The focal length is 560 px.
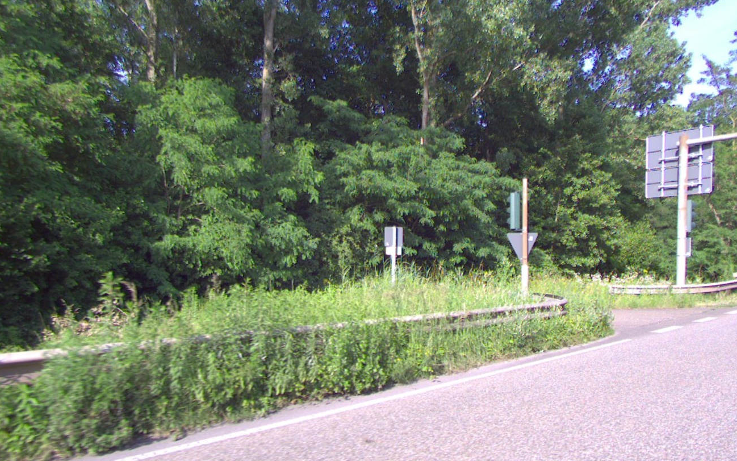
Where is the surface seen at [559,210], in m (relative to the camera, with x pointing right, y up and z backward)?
(12.87, 1.28, -39.38)

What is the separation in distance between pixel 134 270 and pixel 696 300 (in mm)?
18392

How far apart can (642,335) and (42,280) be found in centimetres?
1424

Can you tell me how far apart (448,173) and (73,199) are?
16.0 meters

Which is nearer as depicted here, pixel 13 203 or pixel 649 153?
pixel 13 203

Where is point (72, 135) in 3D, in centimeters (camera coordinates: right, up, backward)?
(-855, 266, -1589)

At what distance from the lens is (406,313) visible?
7.76 m

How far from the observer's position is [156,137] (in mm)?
19163

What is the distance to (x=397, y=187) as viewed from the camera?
25.8 meters

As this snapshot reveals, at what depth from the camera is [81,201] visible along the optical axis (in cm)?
1574

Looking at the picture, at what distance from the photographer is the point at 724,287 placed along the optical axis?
20.6 meters

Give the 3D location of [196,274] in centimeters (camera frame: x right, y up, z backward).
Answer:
(-588, -142, -1883)

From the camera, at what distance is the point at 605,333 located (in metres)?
11.7

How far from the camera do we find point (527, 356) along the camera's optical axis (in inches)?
358

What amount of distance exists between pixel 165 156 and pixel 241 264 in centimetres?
432

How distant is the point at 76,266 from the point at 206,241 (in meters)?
4.24

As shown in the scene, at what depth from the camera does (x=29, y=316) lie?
13842mm

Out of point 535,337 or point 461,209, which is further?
point 461,209

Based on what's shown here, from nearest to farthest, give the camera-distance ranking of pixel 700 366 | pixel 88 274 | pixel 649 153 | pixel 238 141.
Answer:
pixel 700 366, pixel 88 274, pixel 238 141, pixel 649 153

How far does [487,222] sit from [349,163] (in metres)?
11.2

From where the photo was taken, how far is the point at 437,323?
26.8 feet

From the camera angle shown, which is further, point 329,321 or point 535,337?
point 535,337

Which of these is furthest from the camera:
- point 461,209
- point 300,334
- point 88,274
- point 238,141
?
point 461,209
